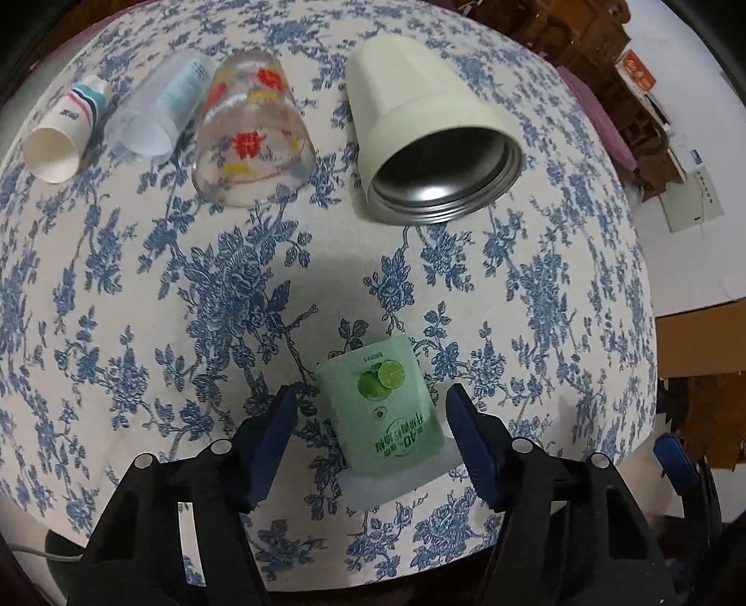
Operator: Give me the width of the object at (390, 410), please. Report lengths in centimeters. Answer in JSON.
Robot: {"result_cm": 4.2}
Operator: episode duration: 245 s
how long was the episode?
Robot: The episode was 245 s long.
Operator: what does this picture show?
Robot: A wrist camera view of a gripper reaching toward a green packet on a floral tablecloth, with cups lying further back.
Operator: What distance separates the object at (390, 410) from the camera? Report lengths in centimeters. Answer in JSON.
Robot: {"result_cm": 10.9}
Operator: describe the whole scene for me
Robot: A black two-jaw gripper is over a table with a blue and white floral cloth, with a green packet printed with limes between its jaws. Several cup-like containers lie on their sides toward the far edge of the table. Wooden furniture is visible in the background.
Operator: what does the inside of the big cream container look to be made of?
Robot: It looks like shiny metal.
